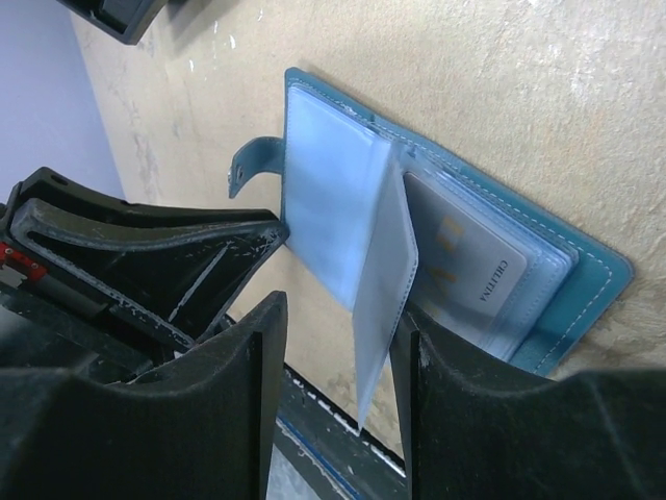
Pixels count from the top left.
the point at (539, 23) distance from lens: 10.7 cm
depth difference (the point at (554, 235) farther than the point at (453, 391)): 5.2 cm
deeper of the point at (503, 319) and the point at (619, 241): The point at (503, 319)
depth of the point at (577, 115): 10.7 cm
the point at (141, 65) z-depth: 37.9 cm
